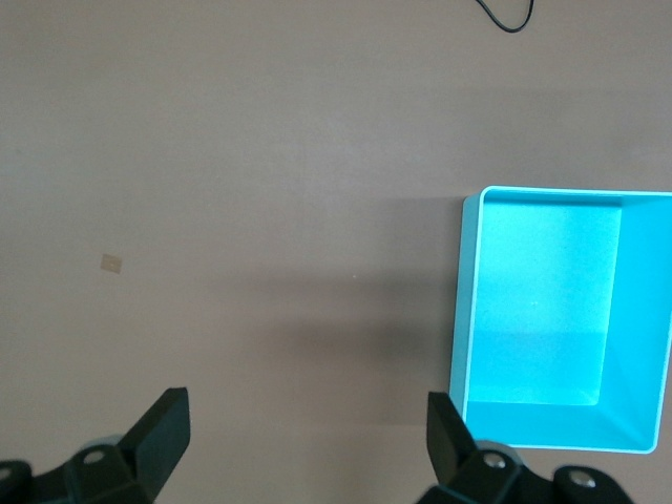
<question>What's the distance to the spot at (x=213, y=57) from the camera position in centimetres? Roughly is fine.</question>
<answer>55</answer>
<question>What depth would a depth sensor at the camera report for the spot at (x=375, y=258) in centimetres? Roughly is fine.</question>
<answer>58</answer>
<question>How far into the scene is the spot at (x=398, y=470), counting from the camera in centimetres? Roughly is fine.</question>
<answer>61</answer>
<question>camera to the spot at (x=277, y=248) distance pls
Use centimetres. Roughly is fine.</question>
<answer>58</answer>
<question>distance camera the spot at (x=459, y=288)
Use centimetres. Roughly is fine.</question>
<answer>57</answer>
<question>how far away is the spot at (x=124, y=259) from the camera in this shot
Use centimetres. Roughly is fine.</question>
<answer>59</answer>
